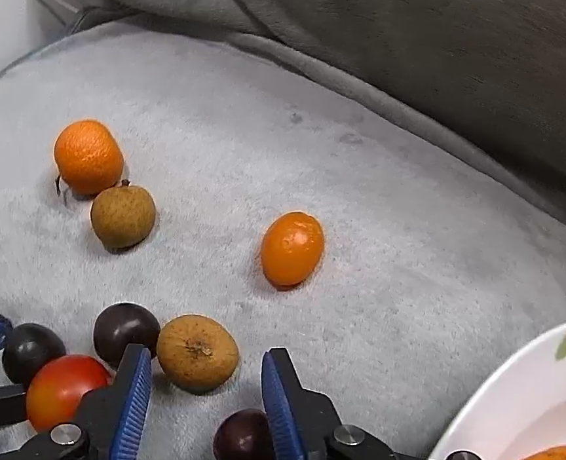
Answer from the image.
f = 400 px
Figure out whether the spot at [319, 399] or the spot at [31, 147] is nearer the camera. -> The spot at [319, 399]
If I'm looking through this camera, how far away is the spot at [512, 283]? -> ~159 millimetres
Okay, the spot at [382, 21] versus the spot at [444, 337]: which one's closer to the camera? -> The spot at [444, 337]
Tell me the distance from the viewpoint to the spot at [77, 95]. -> ~240 millimetres
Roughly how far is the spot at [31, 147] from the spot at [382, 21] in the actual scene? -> ~218 millimetres
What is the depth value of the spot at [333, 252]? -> ~167 millimetres
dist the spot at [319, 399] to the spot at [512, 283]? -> ~115 millimetres
